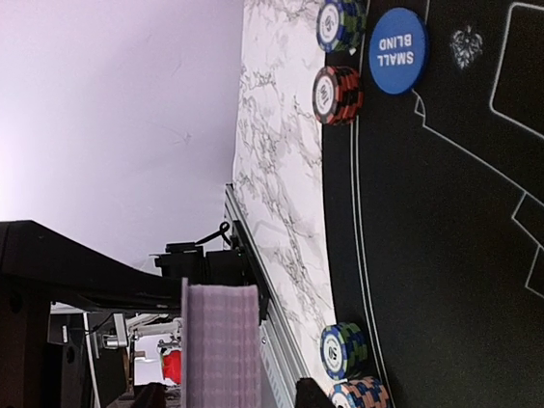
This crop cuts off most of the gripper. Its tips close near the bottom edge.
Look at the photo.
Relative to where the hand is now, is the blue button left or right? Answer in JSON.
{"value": "right"}
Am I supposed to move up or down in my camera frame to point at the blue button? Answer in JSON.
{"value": "up"}
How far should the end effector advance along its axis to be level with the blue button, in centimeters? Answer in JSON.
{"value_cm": 10.4}
